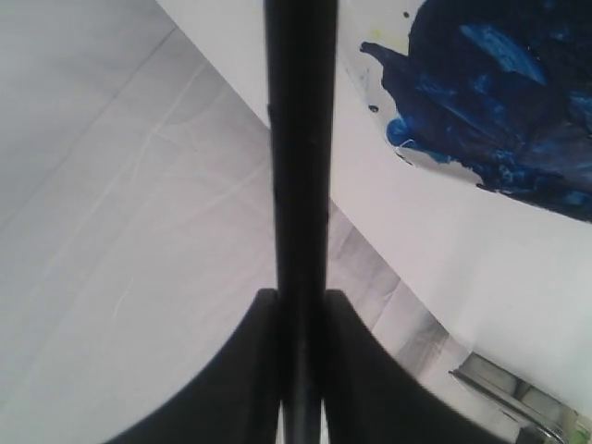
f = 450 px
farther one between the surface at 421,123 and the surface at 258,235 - The surface at 258,235.
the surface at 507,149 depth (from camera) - 264 millimeters.
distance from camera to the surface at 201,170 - 571 millimeters.
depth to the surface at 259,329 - 93 millimeters.
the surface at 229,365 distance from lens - 81 millimeters.
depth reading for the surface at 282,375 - 108 millimeters.
